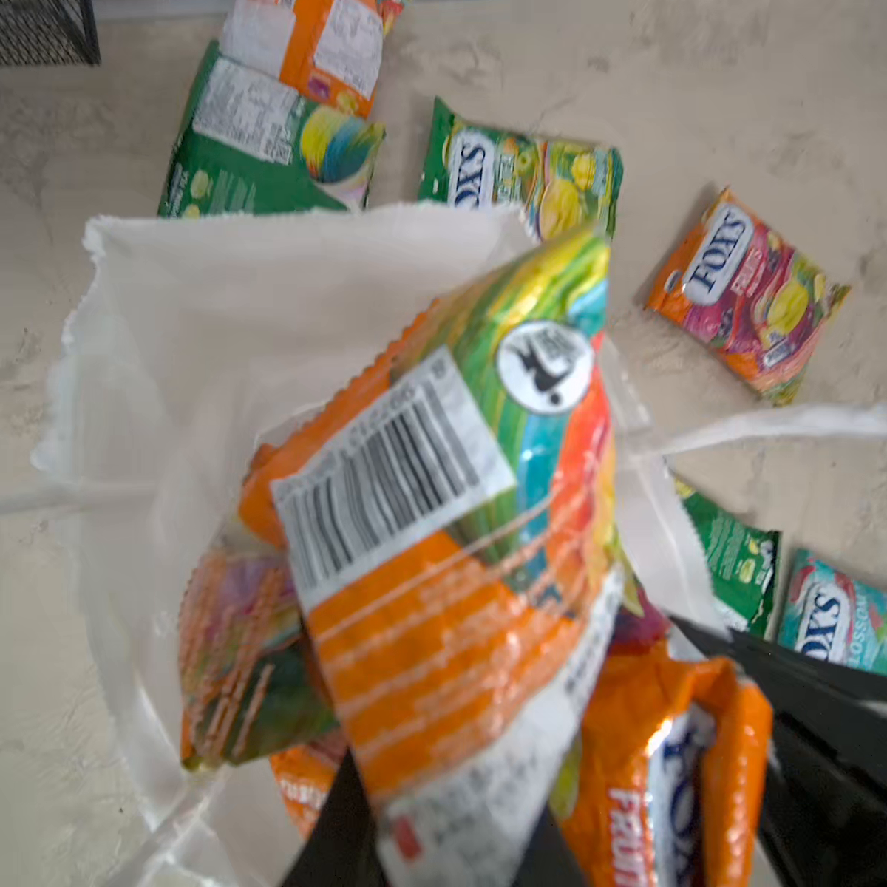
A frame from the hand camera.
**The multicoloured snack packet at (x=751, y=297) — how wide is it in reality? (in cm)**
approximately 14.3 centimetres

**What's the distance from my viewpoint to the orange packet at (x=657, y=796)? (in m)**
approximately 0.080 metres

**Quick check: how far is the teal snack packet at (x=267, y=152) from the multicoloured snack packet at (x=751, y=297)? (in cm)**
approximately 40.7 centimetres

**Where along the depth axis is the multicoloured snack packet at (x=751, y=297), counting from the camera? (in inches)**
approximately 16.6 inches

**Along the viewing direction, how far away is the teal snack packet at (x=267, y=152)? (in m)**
approximately 0.369 metres

